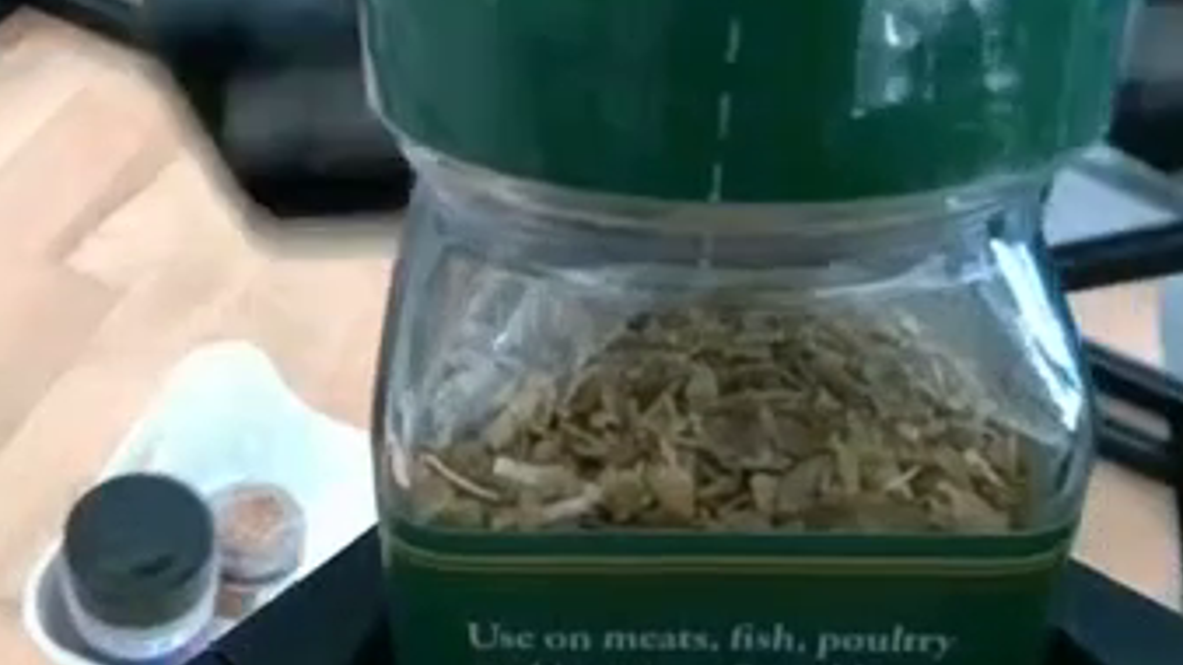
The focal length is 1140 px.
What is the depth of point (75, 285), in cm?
53.4
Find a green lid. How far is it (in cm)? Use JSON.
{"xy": [701, 12], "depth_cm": 5.1}
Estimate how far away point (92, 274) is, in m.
0.541
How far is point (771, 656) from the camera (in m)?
0.066
